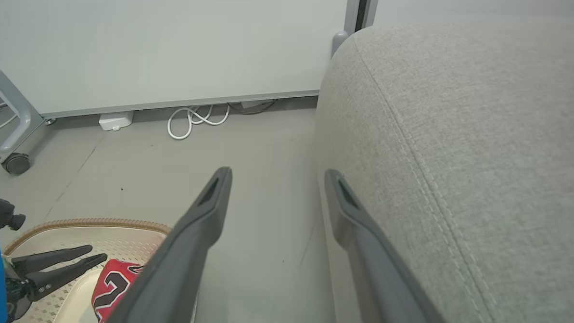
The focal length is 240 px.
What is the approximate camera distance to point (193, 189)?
572mm

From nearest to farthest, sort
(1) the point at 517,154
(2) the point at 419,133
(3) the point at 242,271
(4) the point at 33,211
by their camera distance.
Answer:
(1) the point at 517,154
(2) the point at 419,133
(3) the point at 242,271
(4) the point at 33,211

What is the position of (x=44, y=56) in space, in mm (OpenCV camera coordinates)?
(-642, -279, 567)

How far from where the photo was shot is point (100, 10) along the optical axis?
51.1 centimetres

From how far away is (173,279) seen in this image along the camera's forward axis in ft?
0.196

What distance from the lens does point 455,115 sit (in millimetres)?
177

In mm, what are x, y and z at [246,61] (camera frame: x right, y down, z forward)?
(-113, -274, 637)

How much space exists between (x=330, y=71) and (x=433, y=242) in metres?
0.296

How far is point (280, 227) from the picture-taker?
50.0cm

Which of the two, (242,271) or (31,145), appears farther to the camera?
(31,145)

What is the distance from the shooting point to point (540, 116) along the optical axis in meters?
0.159

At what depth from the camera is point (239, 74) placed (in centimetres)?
66.3

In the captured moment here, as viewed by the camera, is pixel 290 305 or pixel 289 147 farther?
pixel 289 147

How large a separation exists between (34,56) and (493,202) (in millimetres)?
948

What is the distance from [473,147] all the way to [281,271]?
0.380 m

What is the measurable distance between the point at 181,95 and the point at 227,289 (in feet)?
1.813

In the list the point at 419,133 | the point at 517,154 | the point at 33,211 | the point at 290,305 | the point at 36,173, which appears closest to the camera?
the point at 517,154

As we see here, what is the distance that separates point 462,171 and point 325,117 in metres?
0.223

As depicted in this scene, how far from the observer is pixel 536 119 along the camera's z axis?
0.517 feet

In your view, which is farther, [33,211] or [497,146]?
[33,211]

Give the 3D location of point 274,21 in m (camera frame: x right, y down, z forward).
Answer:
(-0.032, -0.343, 0.570)

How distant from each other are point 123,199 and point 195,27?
45.7cm

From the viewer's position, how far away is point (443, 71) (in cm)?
21.4
